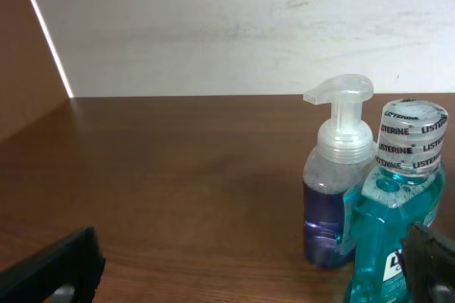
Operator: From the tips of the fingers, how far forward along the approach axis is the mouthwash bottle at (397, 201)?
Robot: about 59 mm
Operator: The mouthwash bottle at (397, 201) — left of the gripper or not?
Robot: no
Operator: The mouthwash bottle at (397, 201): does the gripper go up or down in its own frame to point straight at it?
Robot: down
